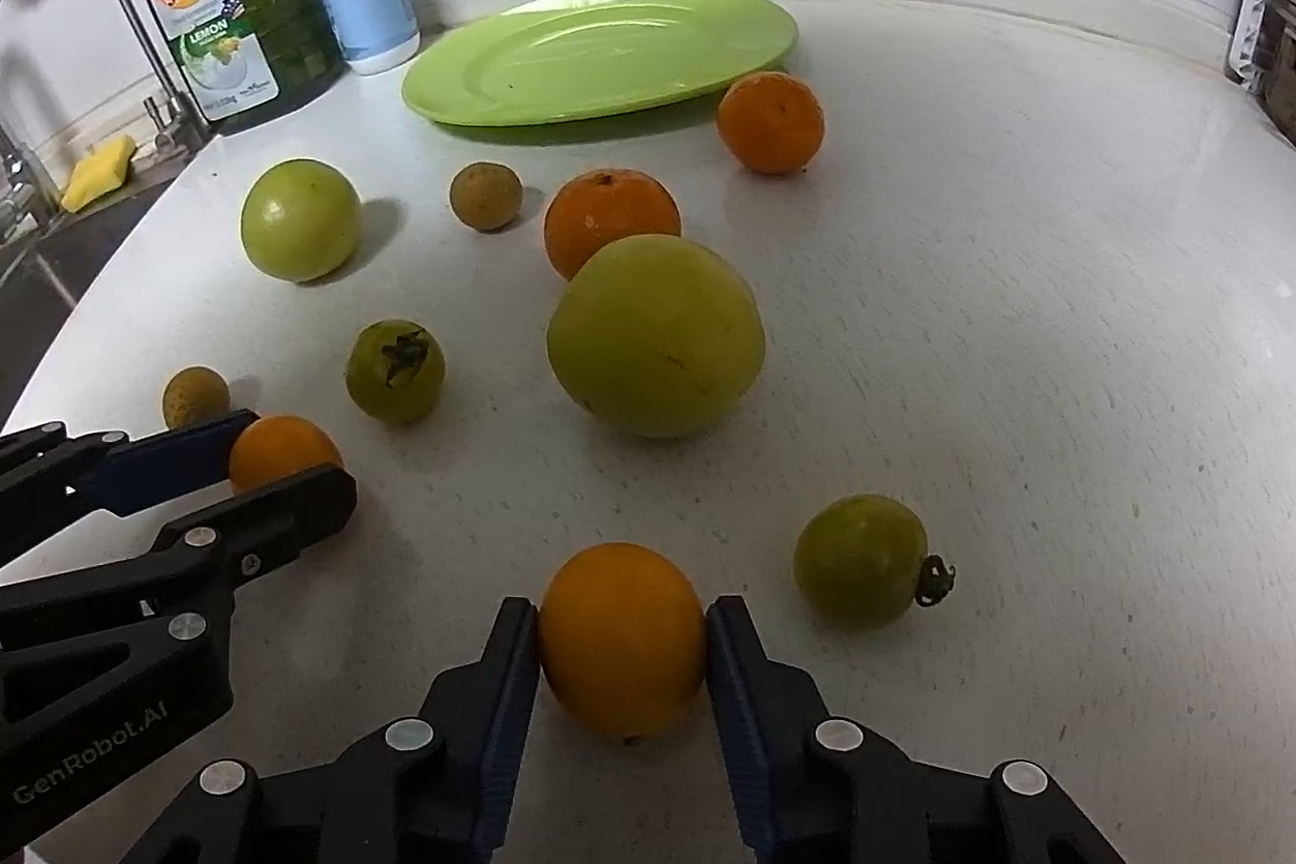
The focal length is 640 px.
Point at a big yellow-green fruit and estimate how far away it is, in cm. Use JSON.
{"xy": [655, 331], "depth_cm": 13.4}
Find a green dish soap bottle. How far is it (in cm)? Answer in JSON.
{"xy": [276, 23], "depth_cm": 32.3}
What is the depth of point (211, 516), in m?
0.11
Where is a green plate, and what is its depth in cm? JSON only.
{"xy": [626, 46], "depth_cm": 32.1}
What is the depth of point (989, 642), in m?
0.12
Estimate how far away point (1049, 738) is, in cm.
10.6
